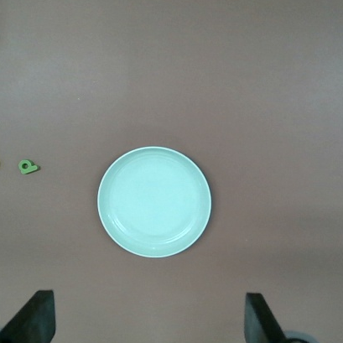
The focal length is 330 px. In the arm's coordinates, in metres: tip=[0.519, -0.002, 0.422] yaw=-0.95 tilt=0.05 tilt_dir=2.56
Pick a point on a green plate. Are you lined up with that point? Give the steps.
Green plate: at (154, 201)
Spot straight below the gripper: (176, 183)
Offset right in the picture ~ -0.040 m
Offset up in the picture ~ -0.033 m
Picture right, in the arm's axes = (cos(yaw), sin(yaw)) = (cos(-0.95), sin(-0.95)) = (0.582, -0.813)
Picture up, in the arm's axes = (-sin(yaw), cos(yaw)) = (0.813, 0.582)
Move = offset right * picture right + offset up * picture up = -0.040 * (0.582, -0.813) + (-0.033) * (0.813, 0.582) = (-0.050, 0.013) m
New position = tip + move = (0.519, -0.002) + (-0.050, 0.013) = (0.469, 0.011) m
Distance to move = sqrt((-0.050)**2 + 0.013**2) = 0.052 m
Lined up (within 0.02 m)? 0.052 >= 0.02, so no
